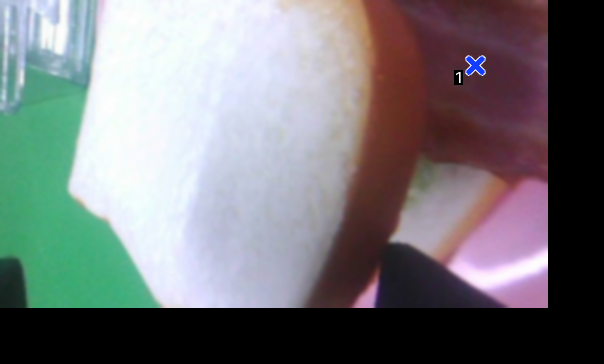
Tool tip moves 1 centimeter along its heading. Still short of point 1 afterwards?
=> yes
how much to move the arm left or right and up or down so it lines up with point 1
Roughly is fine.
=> 7 centimeters right, 4 centimeters up
